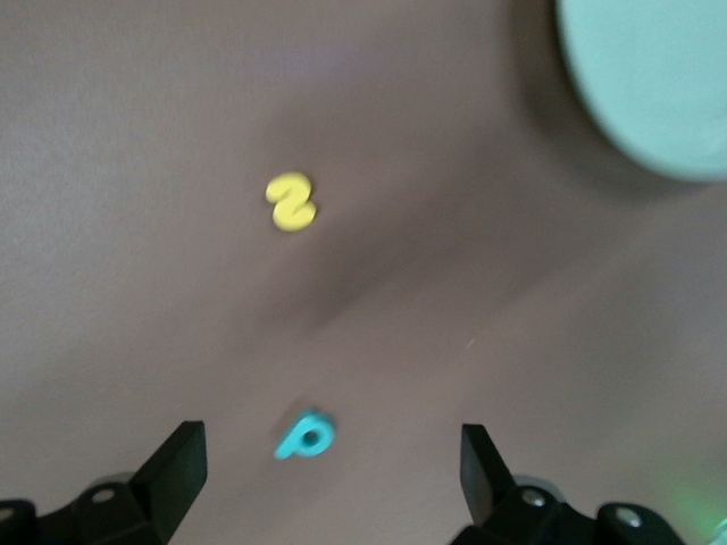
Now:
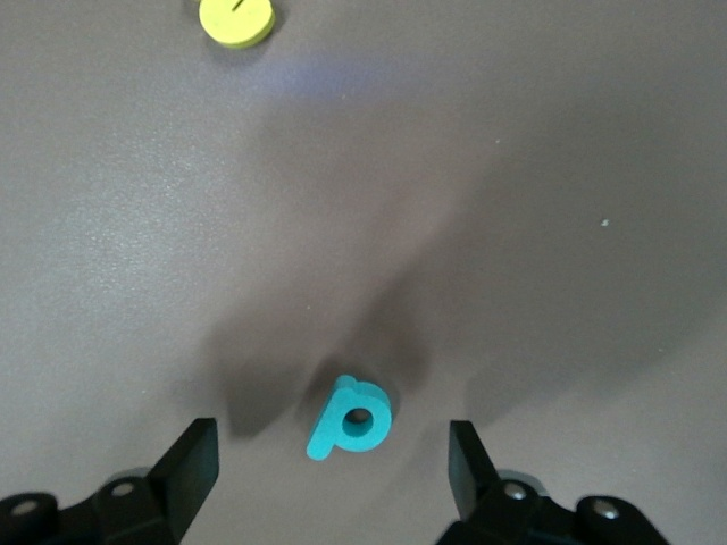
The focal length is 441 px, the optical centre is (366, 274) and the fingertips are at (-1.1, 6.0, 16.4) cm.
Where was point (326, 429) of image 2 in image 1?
[289, 441]
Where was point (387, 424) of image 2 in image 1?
[329, 439]
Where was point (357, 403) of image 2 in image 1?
[311, 429]
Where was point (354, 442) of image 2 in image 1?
[306, 450]
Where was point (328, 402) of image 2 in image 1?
[295, 425]
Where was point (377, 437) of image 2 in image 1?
[322, 447]
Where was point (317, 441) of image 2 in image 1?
[282, 448]
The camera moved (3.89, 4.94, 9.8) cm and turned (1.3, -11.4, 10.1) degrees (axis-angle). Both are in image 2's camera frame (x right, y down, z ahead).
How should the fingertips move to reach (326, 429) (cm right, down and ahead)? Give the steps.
Same point in image 1: (289, 441)
Lens distortion: small
Corrected for the turn = (289, 441) rotated by (-1.3, 11.4, -10.1) degrees = (408, 454)
Parallax in x = 408 − 326 = 82 px
Pixels from centre = 408 − 366 = 42 px
Depth = (focal length × move right − pixels from centre × move ahead) / parallax = (441 × 3.89 − 42 × 9.8) / 82 = (1715.49 − 411.6) / 82 = 1303.89 / 82 = 15.9 cm
Right of the camera = (x − centre x) × depth / focal length = (326 − 366) × 15.9 / 441 = -1.4 cm
Down from the camera = (y − centre y) × depth / focal length = (429 − 274) × 15.9 / 441 = 5.6 cm
From the fingertips = (right, down, depth) − fingertips = (-1.4, 5.6, 15.9) − (-1.1, 6.0, 16.4) = (-0.3, -0.4, -0.5) cm
If I closed now, would that point be between the fingertips? yes
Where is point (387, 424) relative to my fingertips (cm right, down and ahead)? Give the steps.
Same point in image 1: (329, 439)
Lens distortion: small
Corrected for the turn = (329, 439) rotated by (-1.3, 11.4, -10.1) degrees = (448, 448)
Parallax in x = 448 − 387 = 61 px
Pixels from centre = 448 − 366 = 82 px
Depth = (focal length × move right − pixels from centre × move ahead) / parallax = (441 × 3.89 − 82 × 9.8) / 61 = (1715.49 − 803.6) / 61 = 911.89 / 61 = 14.9 cm
Right of the camera = (x − centre x) × depth / focal length = (387 − 366) × 14.9 / 441 = 0.7 cm
Down from the camera = (y − centre y) × depth / focal length = (424 − 274) × 14.9 / 441 = 5.1 cm
From the fingertips = (right, down, depth) − fingertips = (0.7, 5.1, 14.9) − (-1.1, 6.0, 16.4) = (1.8, -0.9, -1.5) cm
If I closed now, would that point be between the fingertips? yes
